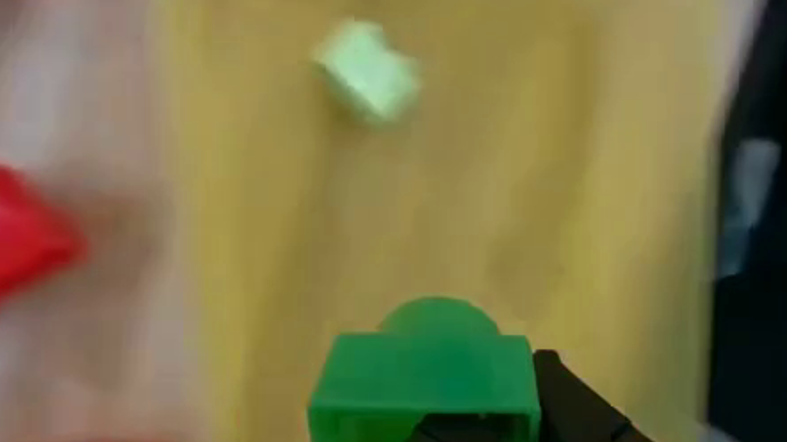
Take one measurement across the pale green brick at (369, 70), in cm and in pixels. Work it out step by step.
True size: about 2.8 cm
Opposite edges: (339, 101), (393, 47)
Size in pixels = sqrt((393 - 339)^2 + (101 - 47)^2) = 76 px
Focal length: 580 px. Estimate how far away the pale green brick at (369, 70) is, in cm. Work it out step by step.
Distance = focal length * true size / size in pixels = 580 * 2.8 / 76 = 21.4 cm
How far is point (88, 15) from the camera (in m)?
0.205
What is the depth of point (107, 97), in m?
0.212
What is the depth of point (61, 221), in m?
0.205
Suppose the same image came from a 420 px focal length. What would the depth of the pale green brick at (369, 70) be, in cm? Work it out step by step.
Distance = focal length * true size / size in pixels = 420 * 2.8 / 76 = 15.5 cm
